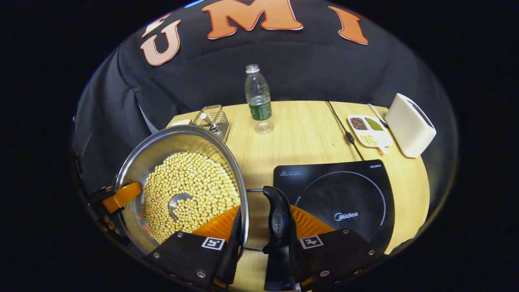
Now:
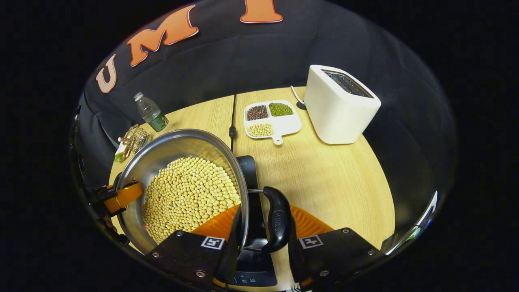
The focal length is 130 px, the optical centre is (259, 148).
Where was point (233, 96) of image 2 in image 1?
[326, 102]
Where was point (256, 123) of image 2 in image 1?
[362, 133]
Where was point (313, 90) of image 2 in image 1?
[400, 114]
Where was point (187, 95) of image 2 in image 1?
[276, 90]
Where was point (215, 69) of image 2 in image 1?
[316, 71]
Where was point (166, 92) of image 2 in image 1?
hidden
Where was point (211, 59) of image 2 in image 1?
[315, 60]
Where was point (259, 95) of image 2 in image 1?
[348, 107]
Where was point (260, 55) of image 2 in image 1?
[354, 71]
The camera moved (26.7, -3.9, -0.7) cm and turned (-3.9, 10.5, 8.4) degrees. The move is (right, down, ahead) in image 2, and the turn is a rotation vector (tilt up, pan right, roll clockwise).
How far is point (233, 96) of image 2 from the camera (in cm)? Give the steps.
In image 1: (326, 102)
Lens distortion: too large to triangulate
Depth by eye ≈ 50.1 cm
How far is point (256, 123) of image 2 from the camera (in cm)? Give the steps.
In image 1: (362, 133)
Lens distortion: too large to triangulate
Depth by eye ≈ 37.7 cm
